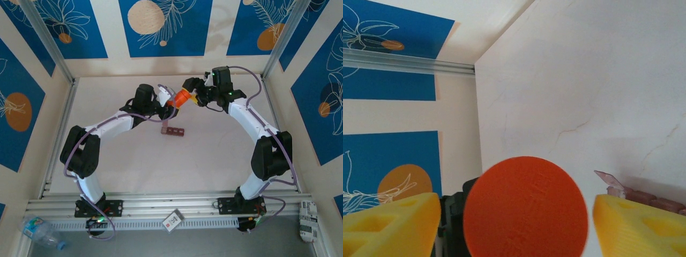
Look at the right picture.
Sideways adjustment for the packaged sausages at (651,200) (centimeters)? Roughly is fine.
right: 16 cm
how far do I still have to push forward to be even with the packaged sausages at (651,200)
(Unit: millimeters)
114 mm
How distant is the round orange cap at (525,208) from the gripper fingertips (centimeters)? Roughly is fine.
2 cm
